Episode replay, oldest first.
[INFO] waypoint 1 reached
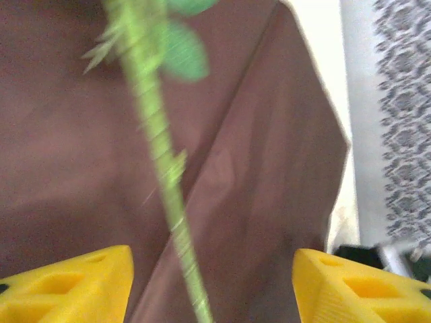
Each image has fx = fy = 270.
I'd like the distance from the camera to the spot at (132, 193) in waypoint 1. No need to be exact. Looks like 0.16 m.
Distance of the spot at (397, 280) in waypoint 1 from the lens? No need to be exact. Somewhere near 0.07 m.
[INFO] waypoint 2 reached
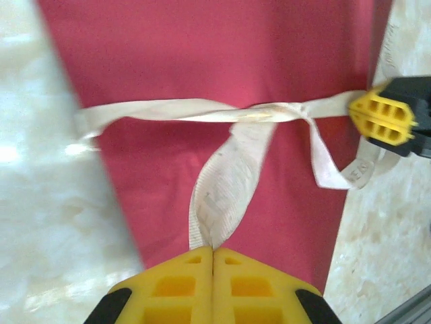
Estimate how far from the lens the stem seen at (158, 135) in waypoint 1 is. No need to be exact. Estimated at 0.17 m.
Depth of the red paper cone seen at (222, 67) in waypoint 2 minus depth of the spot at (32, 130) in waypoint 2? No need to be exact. By about 0.06 m.
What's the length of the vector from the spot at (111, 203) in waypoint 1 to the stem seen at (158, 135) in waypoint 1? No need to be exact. It's about 0.05 m.
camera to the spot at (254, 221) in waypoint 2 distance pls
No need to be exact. 0.23 m from the camera.
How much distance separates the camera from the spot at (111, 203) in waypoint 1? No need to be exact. Looks like 0.15 m.
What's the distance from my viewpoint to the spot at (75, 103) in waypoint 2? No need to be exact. It's 0.17 m away.
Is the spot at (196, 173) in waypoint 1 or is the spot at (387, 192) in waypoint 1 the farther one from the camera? The spot at (387, 192) in waypoint 1, it's more distant.
